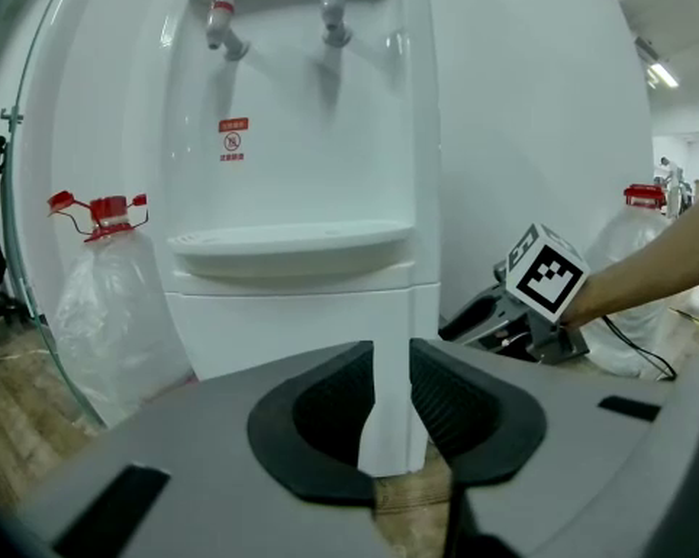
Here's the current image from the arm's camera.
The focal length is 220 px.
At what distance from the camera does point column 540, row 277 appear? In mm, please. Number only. 161
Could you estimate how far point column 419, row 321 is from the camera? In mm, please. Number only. 204
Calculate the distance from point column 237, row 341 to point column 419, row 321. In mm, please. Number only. 177
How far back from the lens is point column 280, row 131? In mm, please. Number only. 170
